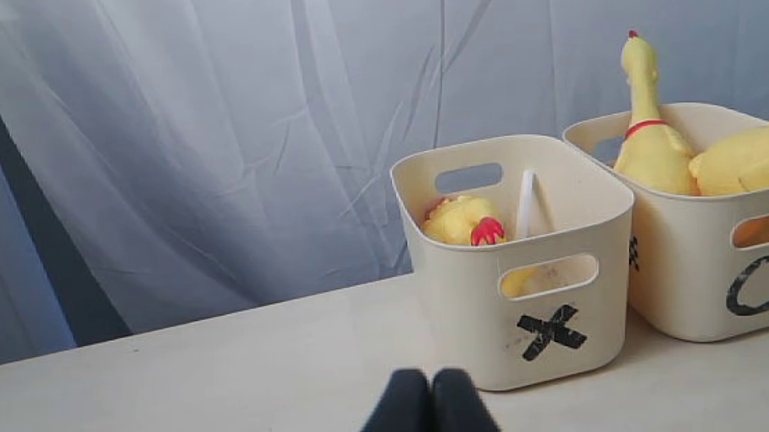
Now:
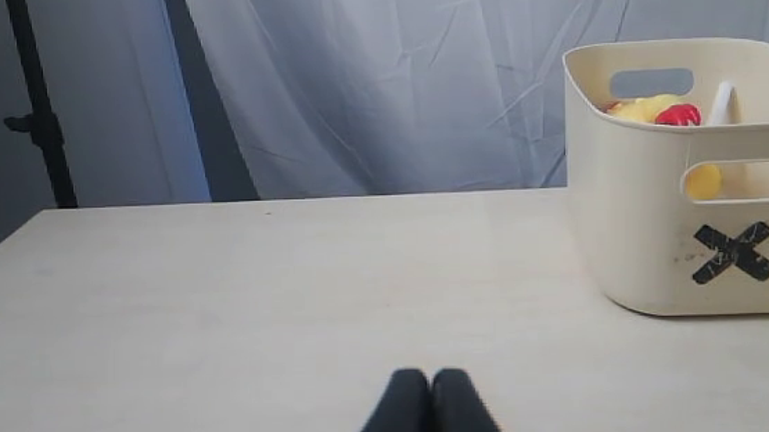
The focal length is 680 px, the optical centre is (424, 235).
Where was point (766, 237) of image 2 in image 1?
[572, 315]
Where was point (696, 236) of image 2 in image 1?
[518, 324]
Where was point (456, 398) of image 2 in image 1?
on the gripper
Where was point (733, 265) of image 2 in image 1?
[552, 341]
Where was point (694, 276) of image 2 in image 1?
[524, 355]
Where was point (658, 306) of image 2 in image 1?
[500, 384]
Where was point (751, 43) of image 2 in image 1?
[541, 138]
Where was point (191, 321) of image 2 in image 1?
out of view
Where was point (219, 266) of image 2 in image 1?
[95, 418]
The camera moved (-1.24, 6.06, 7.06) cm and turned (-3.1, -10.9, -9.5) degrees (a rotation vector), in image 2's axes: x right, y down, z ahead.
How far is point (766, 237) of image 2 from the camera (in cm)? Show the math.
Match in image 1: (572, 315)
Lens distortion: small
With the camera's turn undone = (572, 315) rotated by (3.1, 10.9, 9.5) degrees = (700, 317)
Shift in y = 317 - 237 = 80 px
Pixels from centre = 317 - 235 = 82 px
Depth = (focal length × move down - pixels from centre × move ahead) / shift = (680 × 6.06 - 82 × 7.06) / 80 = (4120.8 - 578.92) / 80 = 3541.88 / 80 = 44.3 cm
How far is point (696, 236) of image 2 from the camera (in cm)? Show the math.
Match in image 1: (518, 324)
Lens distortion: small
With the camera's turn undone = (518, 324) rotated by (3.1, 10.9, 9.5) degrees = (640, 316)
Shift in y = 316 - 236 = 80 px
Pixels from centre = 316 - 235 = 81 px
Depth = (focal length × move down - pixels from centre × move ahead) / shift = (680 × 6.06 - 81 × 7.06) / 80 = (4120.8 - 571.86) / 80 = 3548.94 / 80 = 44.4 cm
